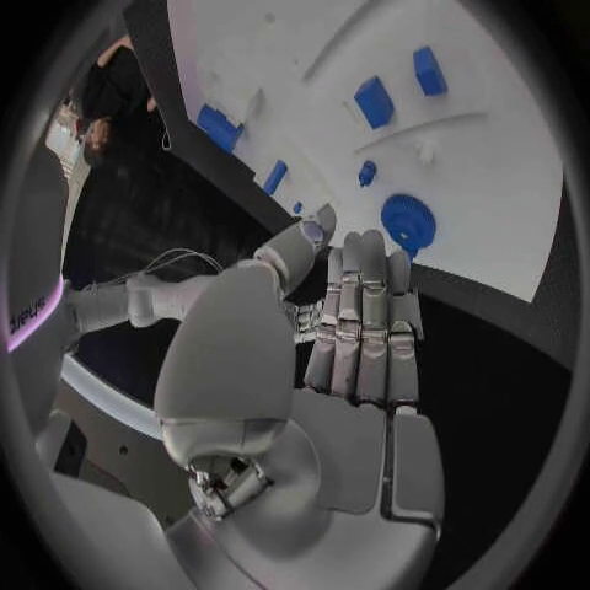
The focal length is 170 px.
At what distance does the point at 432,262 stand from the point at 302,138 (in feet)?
0.661

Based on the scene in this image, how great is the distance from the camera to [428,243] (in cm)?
14.3

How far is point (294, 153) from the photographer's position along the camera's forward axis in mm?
169

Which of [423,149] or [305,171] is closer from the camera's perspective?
[423,149]

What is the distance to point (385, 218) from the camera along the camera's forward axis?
6.34 inches

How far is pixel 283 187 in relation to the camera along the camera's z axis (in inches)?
9.68

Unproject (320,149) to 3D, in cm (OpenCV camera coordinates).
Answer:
(2.4, -12.4, 14.9)

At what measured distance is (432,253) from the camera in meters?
0.164

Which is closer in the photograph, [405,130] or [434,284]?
[405,130]

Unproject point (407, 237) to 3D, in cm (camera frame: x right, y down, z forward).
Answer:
(11.7, -4.9, 15.1)

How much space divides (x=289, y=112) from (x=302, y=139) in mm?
29

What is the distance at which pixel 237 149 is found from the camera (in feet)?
0.773

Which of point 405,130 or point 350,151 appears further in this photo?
point 350,151

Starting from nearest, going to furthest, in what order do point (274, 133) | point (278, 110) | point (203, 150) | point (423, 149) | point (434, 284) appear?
point (423, 149) < point (278, 110) < point (274, 133) < point (434, 284) < point (203, 150)

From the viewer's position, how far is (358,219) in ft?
0.740

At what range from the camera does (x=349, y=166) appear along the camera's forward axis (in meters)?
0.148

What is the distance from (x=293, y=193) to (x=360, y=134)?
0.157 meters

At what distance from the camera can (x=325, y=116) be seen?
10.9cm

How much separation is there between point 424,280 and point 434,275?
3.4 centimetres

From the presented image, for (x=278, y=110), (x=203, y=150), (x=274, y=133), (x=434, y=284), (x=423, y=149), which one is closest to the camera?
(x=423, y=149)

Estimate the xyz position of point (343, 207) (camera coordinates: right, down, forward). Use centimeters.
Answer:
(6.6, -10.2, 22.2)

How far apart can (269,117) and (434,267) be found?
25.3cm

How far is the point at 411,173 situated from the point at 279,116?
13.6 centimetres
